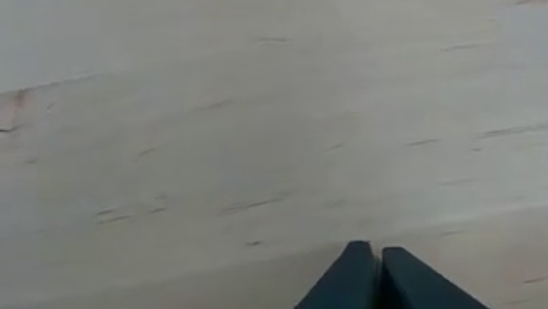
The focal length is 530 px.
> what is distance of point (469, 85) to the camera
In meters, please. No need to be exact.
Depth: 0.10 meters.
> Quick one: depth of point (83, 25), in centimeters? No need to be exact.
It's about 11 centimeters away.
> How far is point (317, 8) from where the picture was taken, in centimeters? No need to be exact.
Roughly 10 centimeters.
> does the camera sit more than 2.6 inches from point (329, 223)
yes
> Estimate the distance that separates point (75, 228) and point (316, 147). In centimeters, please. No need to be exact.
Roughly 5 centimeters.
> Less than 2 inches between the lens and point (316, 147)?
no
